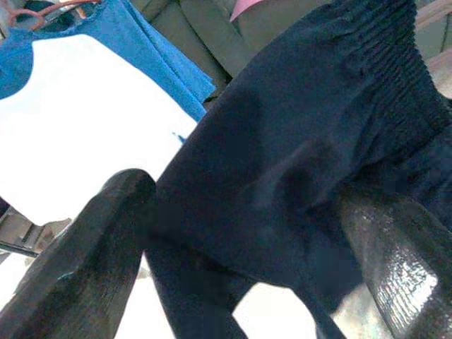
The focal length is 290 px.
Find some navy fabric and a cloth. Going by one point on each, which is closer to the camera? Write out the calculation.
Navy fabric: pixel (115, 24), depth ≈ 60.5 cm
Cloth: pixel (337, 100), depth ≈ 10.1 cm
Comparison: 10.1 < 60.5
Closer: cloth
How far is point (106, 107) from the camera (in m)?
0.615
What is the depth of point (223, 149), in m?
0.111
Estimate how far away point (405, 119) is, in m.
0.098
